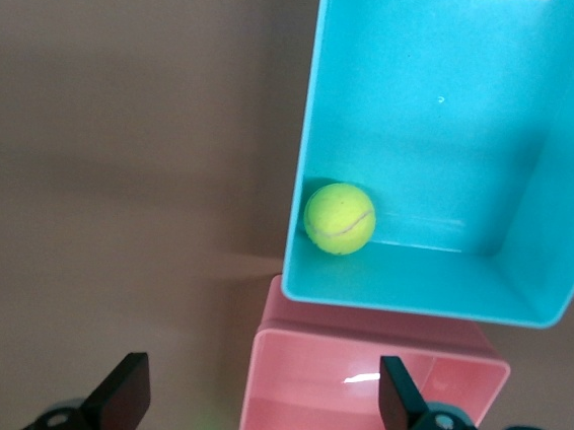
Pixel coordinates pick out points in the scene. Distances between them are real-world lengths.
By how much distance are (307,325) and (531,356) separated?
305mm

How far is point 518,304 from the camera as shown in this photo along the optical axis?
35.1 centimetres

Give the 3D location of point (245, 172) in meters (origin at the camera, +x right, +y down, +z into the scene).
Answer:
(-0.039, -0.040, 0.380)

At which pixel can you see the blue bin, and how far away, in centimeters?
(443,271), 38.2 centimeters

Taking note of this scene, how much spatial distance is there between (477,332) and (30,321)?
1.708 feet

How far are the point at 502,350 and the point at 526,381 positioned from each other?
7.1cm

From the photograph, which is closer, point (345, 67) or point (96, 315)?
point (345, 67)

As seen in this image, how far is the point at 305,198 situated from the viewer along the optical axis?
0.393 metres

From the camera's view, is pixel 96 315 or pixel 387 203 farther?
pixel 96 315

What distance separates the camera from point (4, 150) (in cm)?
37.9

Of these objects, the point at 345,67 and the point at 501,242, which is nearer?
the point at 345,67

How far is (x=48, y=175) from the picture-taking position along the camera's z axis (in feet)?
1.277

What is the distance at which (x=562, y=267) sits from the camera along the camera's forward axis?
0.318 metres

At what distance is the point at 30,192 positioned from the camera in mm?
398

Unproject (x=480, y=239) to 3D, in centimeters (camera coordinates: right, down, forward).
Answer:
(20.1, 2.6, 40.3)

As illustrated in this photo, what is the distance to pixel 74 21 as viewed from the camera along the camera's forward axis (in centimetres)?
32.6

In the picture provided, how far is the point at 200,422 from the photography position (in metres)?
0.553

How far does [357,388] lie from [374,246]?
21.6 centimetres
